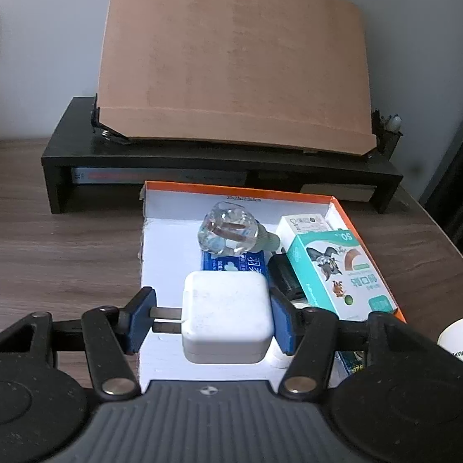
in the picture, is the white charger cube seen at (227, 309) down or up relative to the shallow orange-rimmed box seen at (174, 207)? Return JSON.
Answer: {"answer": "down"}
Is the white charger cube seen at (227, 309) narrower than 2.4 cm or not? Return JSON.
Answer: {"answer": false}
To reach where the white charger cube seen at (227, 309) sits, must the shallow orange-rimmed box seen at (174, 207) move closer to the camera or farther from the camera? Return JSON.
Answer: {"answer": "closer"}
